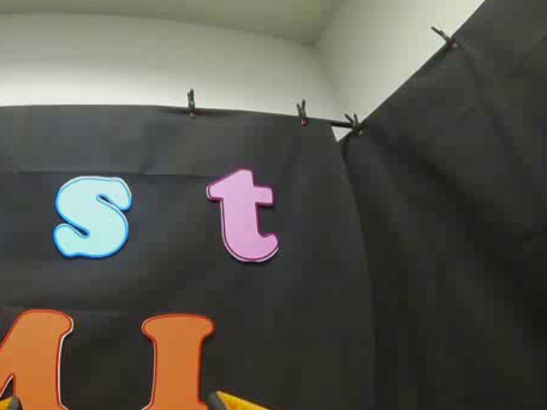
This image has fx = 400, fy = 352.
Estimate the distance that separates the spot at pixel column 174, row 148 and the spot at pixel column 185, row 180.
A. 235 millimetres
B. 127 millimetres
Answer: B
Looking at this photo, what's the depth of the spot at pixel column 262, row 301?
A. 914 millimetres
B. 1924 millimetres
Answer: A
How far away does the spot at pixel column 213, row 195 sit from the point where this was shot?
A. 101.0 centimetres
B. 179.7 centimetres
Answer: A
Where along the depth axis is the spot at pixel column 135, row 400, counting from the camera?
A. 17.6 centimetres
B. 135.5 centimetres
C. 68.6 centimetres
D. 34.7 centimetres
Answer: C
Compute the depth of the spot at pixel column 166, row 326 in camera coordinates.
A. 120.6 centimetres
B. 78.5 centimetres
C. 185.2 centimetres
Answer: B
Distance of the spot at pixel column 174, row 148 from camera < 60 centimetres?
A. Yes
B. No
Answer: B
